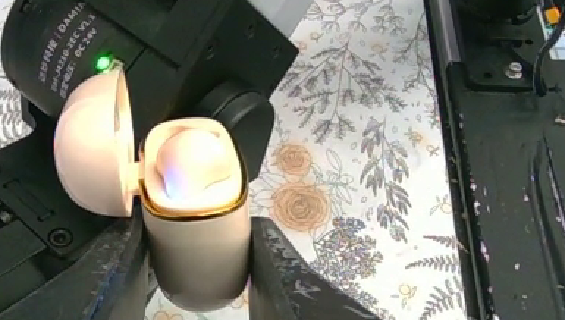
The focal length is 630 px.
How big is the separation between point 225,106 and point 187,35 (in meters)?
0.02

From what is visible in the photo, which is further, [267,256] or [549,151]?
[549,151]

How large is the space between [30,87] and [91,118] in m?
0.08

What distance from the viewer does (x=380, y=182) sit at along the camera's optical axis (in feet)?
1.57

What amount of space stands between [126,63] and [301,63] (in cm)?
37.9

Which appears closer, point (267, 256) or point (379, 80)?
point (267, 256)

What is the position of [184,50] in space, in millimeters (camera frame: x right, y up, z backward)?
(-27, 29, -166)

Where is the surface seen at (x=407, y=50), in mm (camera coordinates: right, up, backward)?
(104, 94, -556)

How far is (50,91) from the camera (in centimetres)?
18.3

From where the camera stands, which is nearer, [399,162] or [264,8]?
[264,8]

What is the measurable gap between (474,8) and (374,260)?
0.26 m

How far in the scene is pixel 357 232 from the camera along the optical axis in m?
0.45

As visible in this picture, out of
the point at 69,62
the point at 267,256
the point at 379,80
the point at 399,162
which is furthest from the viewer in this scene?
the point at 379,80

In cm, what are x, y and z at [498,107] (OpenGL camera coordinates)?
(16.8, 4.2, -52.3)

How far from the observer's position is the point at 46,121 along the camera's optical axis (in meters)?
0.22

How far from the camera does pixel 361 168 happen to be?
484mm

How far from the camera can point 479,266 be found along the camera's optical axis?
0.45 m

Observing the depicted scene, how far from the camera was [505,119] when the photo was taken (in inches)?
20.33

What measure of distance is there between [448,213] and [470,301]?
2.50 inches

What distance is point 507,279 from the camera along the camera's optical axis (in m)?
0.44

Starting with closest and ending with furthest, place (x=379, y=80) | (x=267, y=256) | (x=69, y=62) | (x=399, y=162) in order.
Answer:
(x=267, y=256), (x=69, y=62), (x=399, y=162), (x=379, y=80)

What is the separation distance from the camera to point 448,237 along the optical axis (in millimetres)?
456

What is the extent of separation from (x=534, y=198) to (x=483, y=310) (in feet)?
0.33
